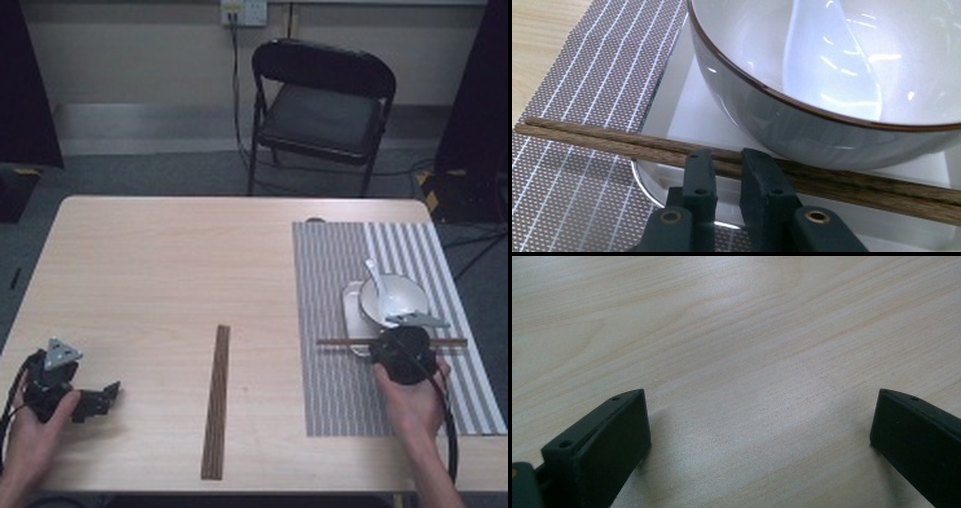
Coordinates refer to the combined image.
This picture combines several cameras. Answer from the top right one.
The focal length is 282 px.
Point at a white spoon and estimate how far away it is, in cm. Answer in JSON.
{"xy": [823, 58], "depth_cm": 12.3}
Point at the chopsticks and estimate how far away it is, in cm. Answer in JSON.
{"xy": [622, 142], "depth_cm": 13.0}
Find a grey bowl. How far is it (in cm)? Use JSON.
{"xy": [789, 119], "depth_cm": 7.7}
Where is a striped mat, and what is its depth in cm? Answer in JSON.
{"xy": [558, 194], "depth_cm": 13.5}
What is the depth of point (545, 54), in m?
0.179
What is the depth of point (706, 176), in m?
0.083
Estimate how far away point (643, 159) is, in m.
0.129
